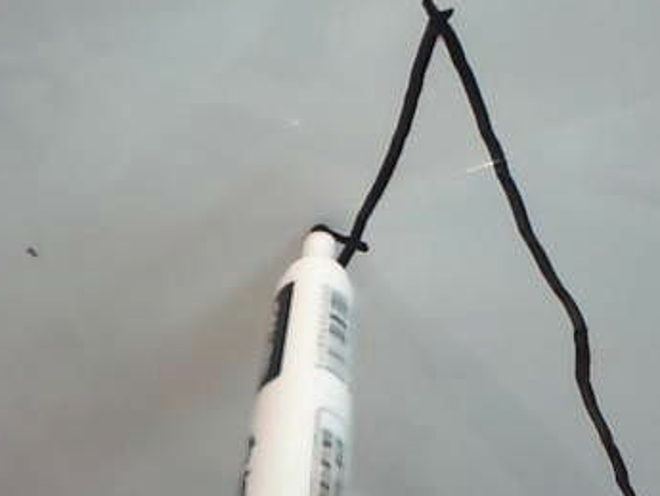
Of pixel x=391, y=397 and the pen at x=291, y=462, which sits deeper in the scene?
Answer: pixel x=391, y=397
